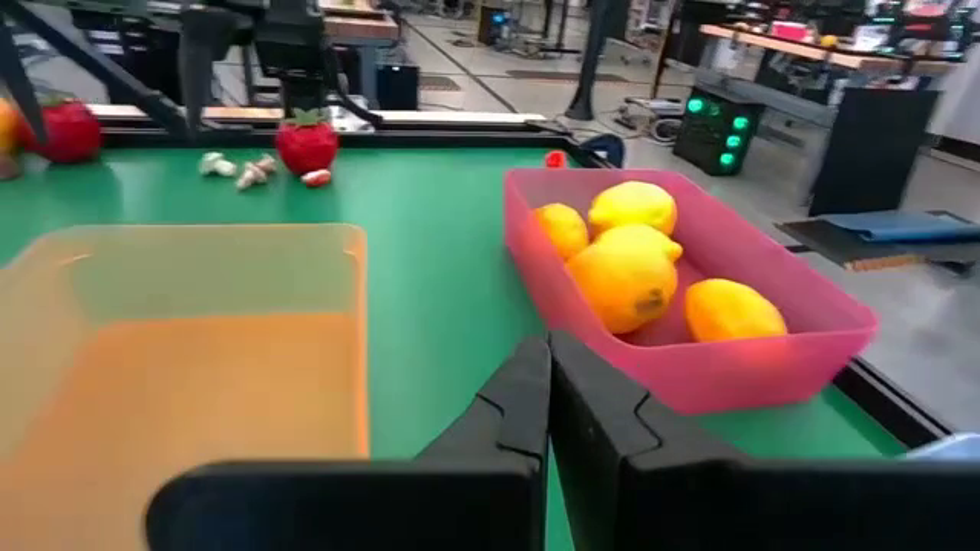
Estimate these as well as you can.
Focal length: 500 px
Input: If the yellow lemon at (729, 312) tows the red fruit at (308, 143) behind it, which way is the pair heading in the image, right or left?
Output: right
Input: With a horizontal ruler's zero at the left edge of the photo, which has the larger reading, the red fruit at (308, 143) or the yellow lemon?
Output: the yellow lemon
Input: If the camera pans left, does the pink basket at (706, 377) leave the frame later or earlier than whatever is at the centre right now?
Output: earlier
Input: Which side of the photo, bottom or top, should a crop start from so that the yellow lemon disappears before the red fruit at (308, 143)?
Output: bottom
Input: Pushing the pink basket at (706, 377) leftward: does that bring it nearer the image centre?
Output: yes
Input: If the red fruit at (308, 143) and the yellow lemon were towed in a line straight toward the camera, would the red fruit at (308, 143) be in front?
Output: no
